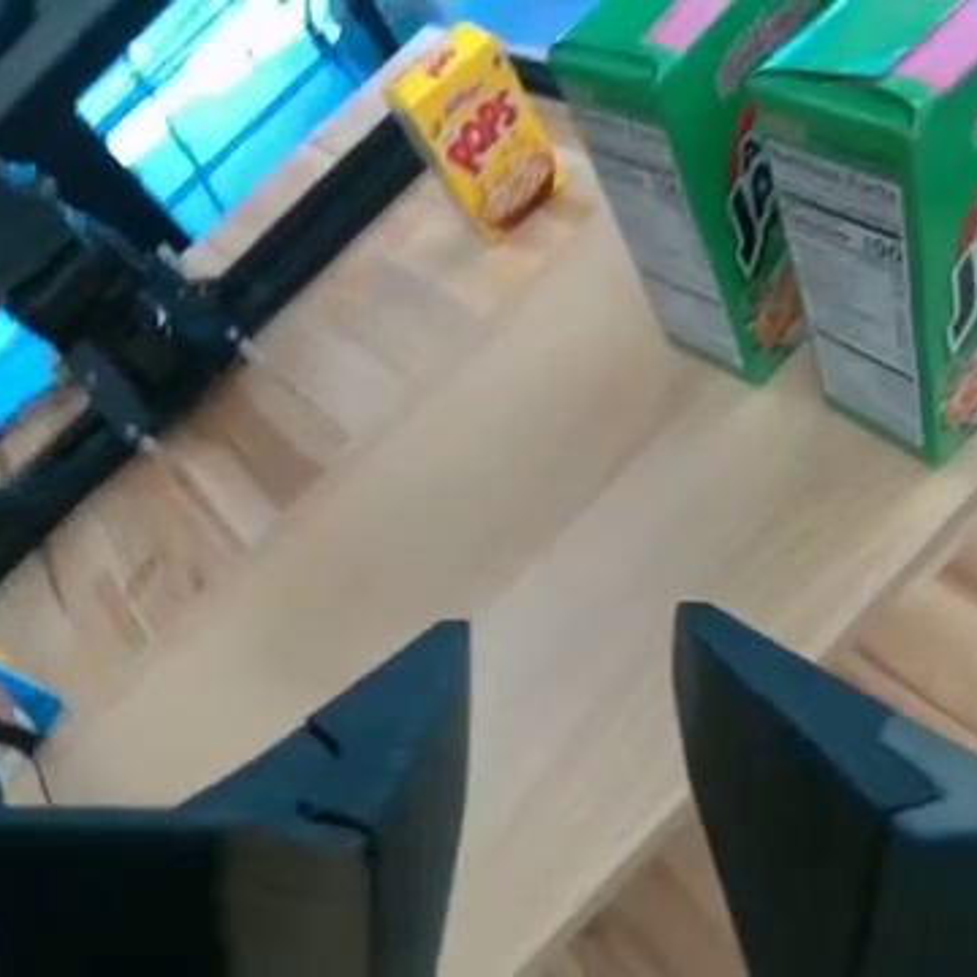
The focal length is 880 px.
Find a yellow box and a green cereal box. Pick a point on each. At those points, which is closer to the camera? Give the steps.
Yellow box: at (460, 104), depth ≈ 56.7 cm
Green cereal box: at (948, 107), depth ≈ 16.4 cm
Comparison: 16.4 < 56.7
Closer: green cereal box
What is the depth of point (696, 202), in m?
0.234
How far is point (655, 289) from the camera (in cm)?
29.0
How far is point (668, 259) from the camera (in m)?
0.268
